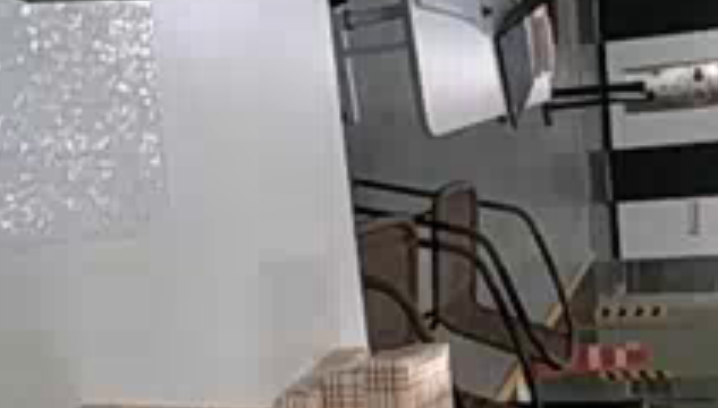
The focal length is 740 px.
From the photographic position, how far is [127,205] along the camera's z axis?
39.6cm

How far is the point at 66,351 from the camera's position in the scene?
0.373 m

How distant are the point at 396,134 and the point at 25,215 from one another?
8.828ft

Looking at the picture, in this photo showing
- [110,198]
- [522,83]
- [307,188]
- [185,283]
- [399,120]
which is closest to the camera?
[110,198]

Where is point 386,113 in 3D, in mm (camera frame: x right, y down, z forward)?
(117, -349, 2926)

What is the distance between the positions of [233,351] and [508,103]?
130.8cm

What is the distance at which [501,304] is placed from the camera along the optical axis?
179.1cm

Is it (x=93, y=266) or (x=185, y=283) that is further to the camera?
(x=185, y=283)

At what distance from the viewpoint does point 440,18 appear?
1.275 meters

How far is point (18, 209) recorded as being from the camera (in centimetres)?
34.2

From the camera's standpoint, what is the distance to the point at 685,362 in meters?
7.100

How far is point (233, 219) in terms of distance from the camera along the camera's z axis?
504mm

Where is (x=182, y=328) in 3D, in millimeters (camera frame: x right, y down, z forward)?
(-99, 72, 449)

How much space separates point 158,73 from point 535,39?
1677 millimetres

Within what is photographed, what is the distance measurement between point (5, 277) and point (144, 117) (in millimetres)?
107

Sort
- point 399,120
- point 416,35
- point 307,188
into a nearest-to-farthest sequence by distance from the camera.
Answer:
point 307,188
point 416,35
point 399,120

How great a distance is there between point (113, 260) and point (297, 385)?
0.620 ft

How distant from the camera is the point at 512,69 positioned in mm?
1703

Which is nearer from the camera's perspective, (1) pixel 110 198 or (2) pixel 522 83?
(1) pixel 110 198

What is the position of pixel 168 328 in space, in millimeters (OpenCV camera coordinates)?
(-104, 70, 437)

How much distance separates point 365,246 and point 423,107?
1.659 ft

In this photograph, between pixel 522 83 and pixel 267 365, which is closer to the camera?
pixel 267 365

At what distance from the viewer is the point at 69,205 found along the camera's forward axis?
14.37 inches
